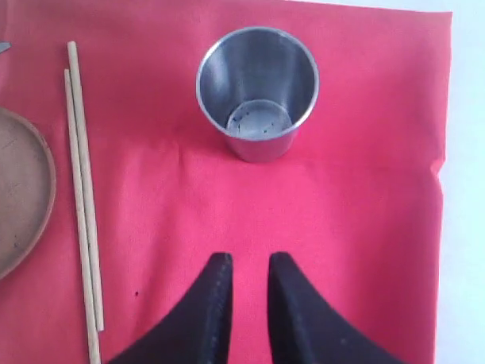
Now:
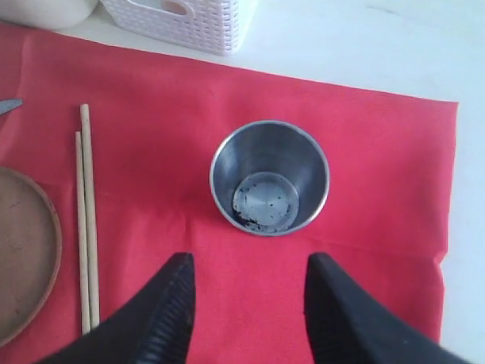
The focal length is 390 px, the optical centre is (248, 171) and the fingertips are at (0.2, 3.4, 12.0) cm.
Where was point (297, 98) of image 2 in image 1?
[285, 19]
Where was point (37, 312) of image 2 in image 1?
[34, 244]
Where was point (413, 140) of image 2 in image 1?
[406, 53]
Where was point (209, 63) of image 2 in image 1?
out of view
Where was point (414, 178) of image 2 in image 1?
[409, 90]
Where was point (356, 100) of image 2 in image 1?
[344, 17]
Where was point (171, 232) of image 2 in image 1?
[165, 162]
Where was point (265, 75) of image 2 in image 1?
out of view
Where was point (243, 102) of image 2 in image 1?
[231, 29]
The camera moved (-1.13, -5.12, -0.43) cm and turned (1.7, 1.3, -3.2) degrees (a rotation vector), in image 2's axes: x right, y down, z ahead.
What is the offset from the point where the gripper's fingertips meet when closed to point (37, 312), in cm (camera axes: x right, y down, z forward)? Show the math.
Same point in image 1: (34, 244)
Lens distortion: small
Corrected for the turn = (34, 244) rotated by (-1.7, -1.3, 3.2) degrees = (17, 245)
Parallax in y = 245 - 312 = -67 px
Pixels from centre = 245 - 171 = 74 px
Depth = (focal length * move down - pixels from centre * move ahead) / parallax = (390 * (-5.12) - 74 * (-0.43)) / (-67) = (-1996.8 - (-31.82)) / (-67) = -1964.98 / (-67) = 29.3 cm
Right of the camera: about -15.6 cm
Down from the camera: about 10.5 cm
From the fingertips = (right, down, depth) - fingertips = (-15.6, 10.5, 29.3) - (0.2, 3.4, 12.0) = (-15.8, 7.1, 17.3) cm
Between the fingers? no
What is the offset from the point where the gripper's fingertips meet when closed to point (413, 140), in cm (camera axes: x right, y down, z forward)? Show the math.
Same point in image 1: (406, 53)
Lens distortion: small
Corrected for the turn = (406, 53) rotated by (-1.7, -1.3, 3.2) degrees = (400, 75)
Parallax in y = 75 - 140 = -65 px
Pixels from centre = 75 - 171 = -96 px
Depth = (focal length * move down - pixels from centre * move ahead) / parallax = (390 * (-5.12) - (-96) * (-0.43)) / (-65) = (-1996.8 - 41.28) / (-65) = -2038.08 / (-65) = 31.4 cm
Right of the camera = (x - centre x) * depth / focal length = (413 - 248) * 31.4 / 390 = 13.3 cm
Down from the camera = (y - centre y) * depth / focal length = (140 - 171) * 31.4 / 390 = -2.5 cm
From the fingertips = (right, down, depth) - fingertips = (13.3, -2.5, 31.4) - (0.2, 3.4, 12.0) = (13.1, -5.9, 19.4) cm
Between the fingers? no
